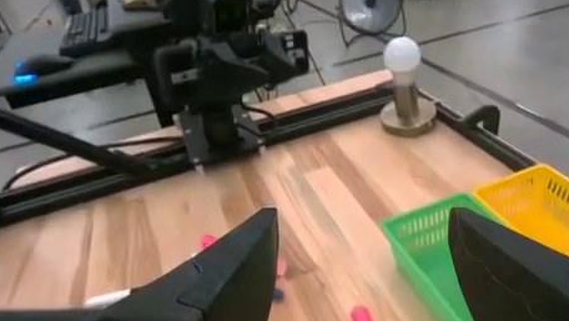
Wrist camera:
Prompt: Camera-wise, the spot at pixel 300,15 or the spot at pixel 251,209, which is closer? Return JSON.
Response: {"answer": "spot at pixel 251,209"}

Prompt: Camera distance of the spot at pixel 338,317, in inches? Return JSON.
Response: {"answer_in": 16}

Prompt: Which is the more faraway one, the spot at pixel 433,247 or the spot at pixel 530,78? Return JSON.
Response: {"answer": "spot at pixel 530,78"}

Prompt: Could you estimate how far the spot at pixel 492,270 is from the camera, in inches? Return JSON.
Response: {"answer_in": 3}

